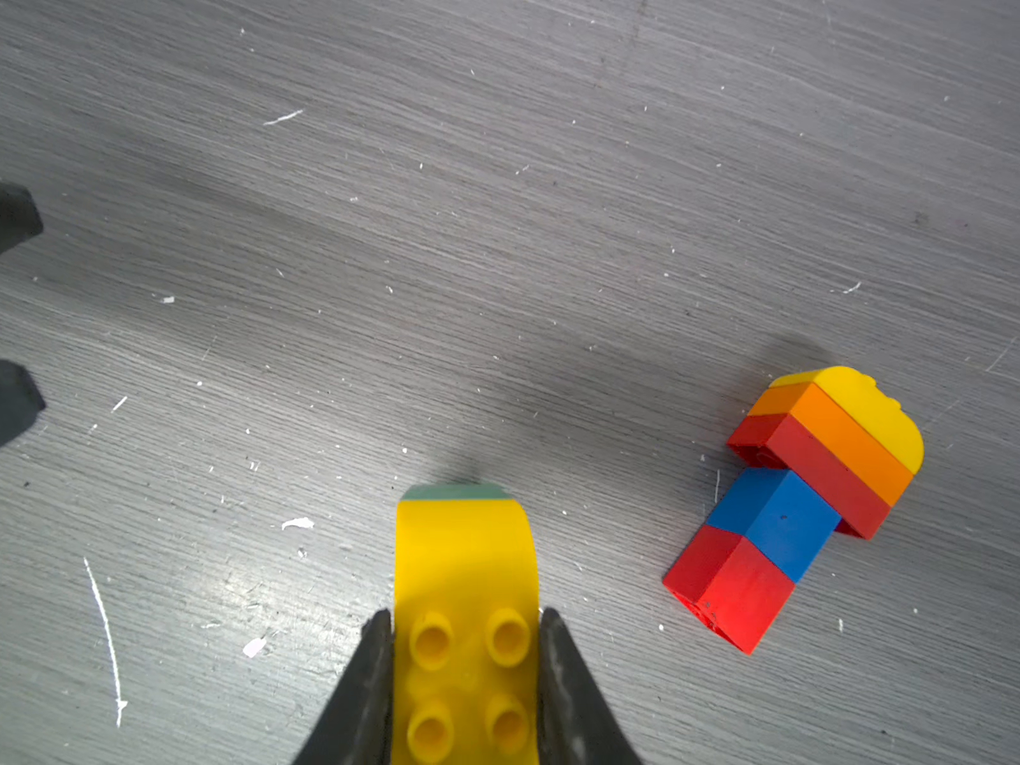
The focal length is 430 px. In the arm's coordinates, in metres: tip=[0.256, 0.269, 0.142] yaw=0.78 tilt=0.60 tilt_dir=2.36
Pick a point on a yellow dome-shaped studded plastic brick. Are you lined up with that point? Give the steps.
Yellow dome-shaped studded plastic brick: pixel (461, 550)
Where the gripper would land, going straight down: (474, 630)
Gap right in the image ≈ -0.003 m
Gap up in the image ≈ 0.016 m
Image right, in the arm's axes = (cos(yaw), sin(yaw)) = (cos(0.78), sin(0.78)) = (0.711, 0.703)
Image up, in the arm's axes = (-sin(yaw), cos(yaw)) = (-0.703, 0.711)
Move = gap right × image right + gap up × image up = -0.003 × (0.711, 0.703) + 0.016 × (-0.703, 0.711) = (-0.013, 0.009) m
Goal = tip + move = (0.256, 0.269) + (-0.013, 0.009) = (0.243, 0.278) m
Distance to move = √((-0.013)² + 0.009²) = 0.016 m
Lined up (within 0.02 m)? 0.016 < 0.02, so yes
